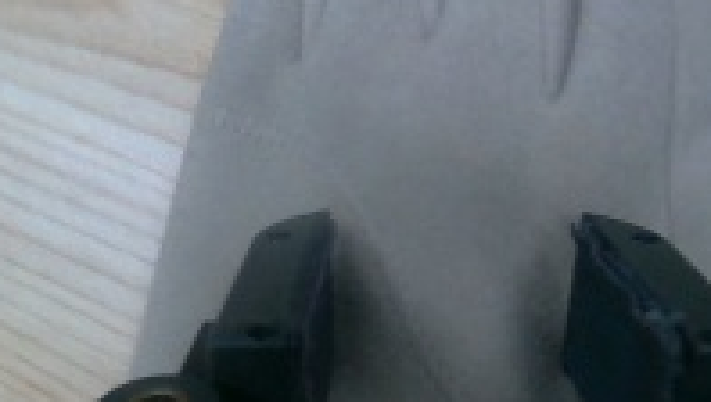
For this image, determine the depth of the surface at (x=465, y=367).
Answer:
3.7 inches
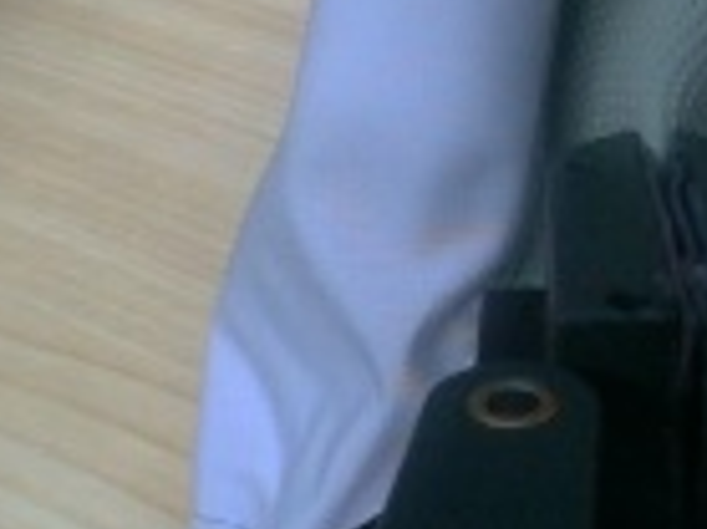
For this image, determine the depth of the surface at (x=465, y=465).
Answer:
2.6 inches
